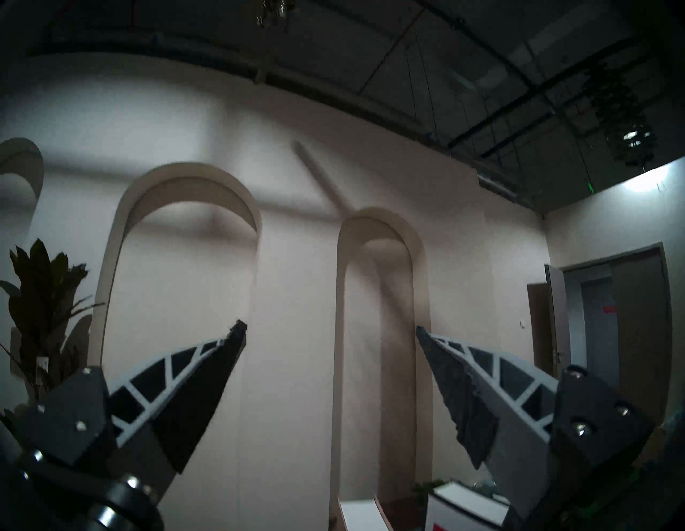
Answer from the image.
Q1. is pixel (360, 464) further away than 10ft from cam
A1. No.

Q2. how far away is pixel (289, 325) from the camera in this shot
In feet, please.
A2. 4.8ft.

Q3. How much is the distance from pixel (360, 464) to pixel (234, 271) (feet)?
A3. 5.1ft.

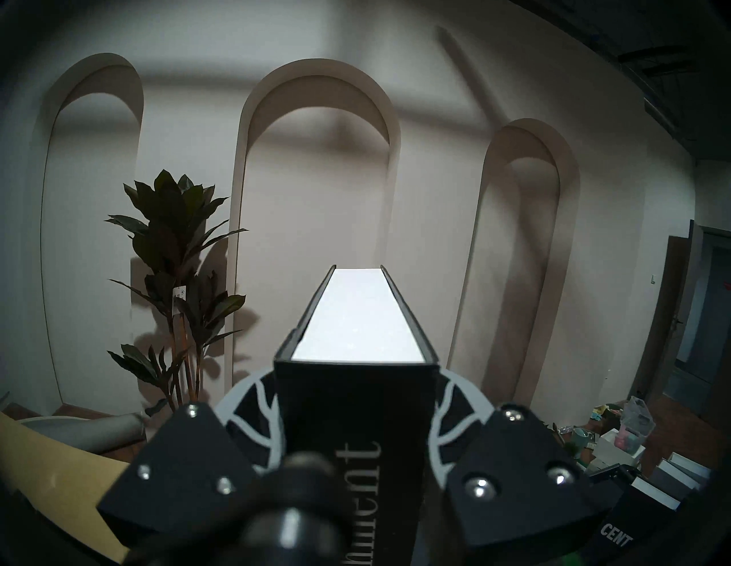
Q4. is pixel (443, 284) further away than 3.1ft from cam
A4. Yes.

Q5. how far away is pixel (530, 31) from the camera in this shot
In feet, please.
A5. 4.5ft.

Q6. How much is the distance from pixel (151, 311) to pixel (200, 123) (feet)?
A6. 3.1ft.

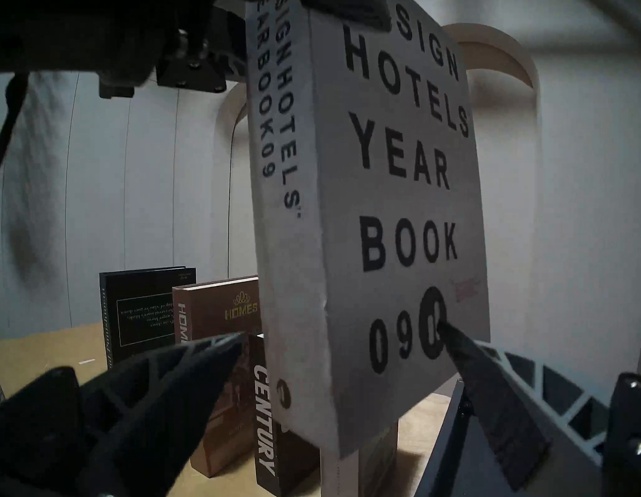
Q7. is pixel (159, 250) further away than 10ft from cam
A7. No.

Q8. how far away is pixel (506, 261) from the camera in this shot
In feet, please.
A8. 4.7ft.

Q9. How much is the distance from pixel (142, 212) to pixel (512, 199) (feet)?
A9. 7.9ft.

